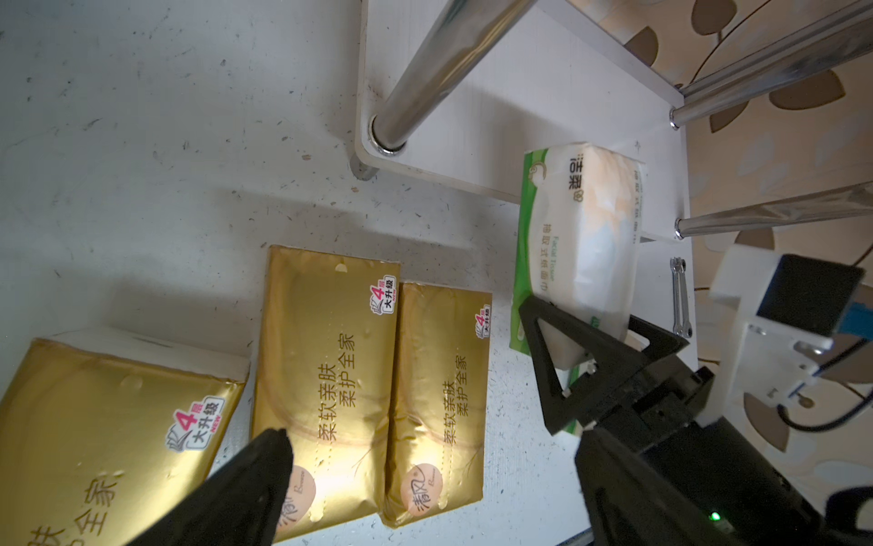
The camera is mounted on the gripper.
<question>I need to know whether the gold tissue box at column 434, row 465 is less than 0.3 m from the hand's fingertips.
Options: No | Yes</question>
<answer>Yes</answer>
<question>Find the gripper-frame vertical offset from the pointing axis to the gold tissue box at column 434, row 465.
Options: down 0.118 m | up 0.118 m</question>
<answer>down 0.118 m</answer>
